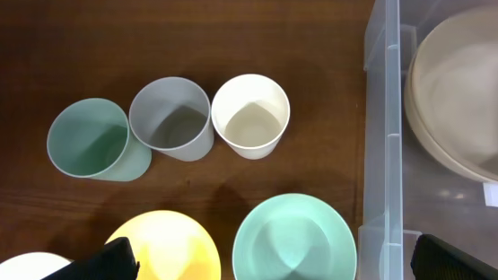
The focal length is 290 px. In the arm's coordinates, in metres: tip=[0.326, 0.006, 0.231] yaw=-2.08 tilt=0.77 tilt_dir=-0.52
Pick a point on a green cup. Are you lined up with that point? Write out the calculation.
Green cup: pixel (295, 246)
Spot straight below the gripper: (273, 246)
Gap right in the picture ≈ 0.025 m
Gap up in the picture ≈ 0.002 m
Picture right, in the arm's axes = (cos(yaw), sin(yaw)) = (cos(-2.08), sin(-2.08)) = (-0.487, -0.873)
Picture up, in the arm's axes = (-sin(yaw), cos(yaw)) = (0.873, -0.487)
Move = gap right · picture right + gap up · picture up = 0.025 · (-0.487, -0.873) + 0.002 · (0.873, -0.487) = (-0.010, -0.023) m
Goal = tip + move = (0.326, 0.006) + (-0.010, -0.023) = (0.316, -0.017) m
Distance to move = √((-0.010)² + (-0.023)²) = 0.025 m
Lined up (within 0.02 m)? 0.025 ≥ 0.02, so no
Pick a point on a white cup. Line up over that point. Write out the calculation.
White cup: pixel (251, 106)
Spot straight below the gripper: (273, 246)
Gap right in the picture ≈ -0.028 m
Gap up in the picture ≈ 0.159 m
Picture right, in the arm's axes = (cos(yaw), sin(yaw)) = (cos(-2.08), sin(-2.08)) = (-0.487, -0.873)
Picture up, in the arm's axes = (-sin(yaw), cos(yaw)) = (0.873, -0.487)
Move = gap right · picture right + gap up · picture up = -0.028 · (-0.487, -0.873) + 0.159 · (0.873, -0.487) = (0.152, -0.053) m
Goal = tip + move = (0.326, 0.006) + (0.152, -0.053) = (0.478, -0.047) m
Distance to move = √(0.152² + (-0.053)²) = 0.161 m
Lined up already (within 0.02 m)? 0.161 ≥ 0.02, so no
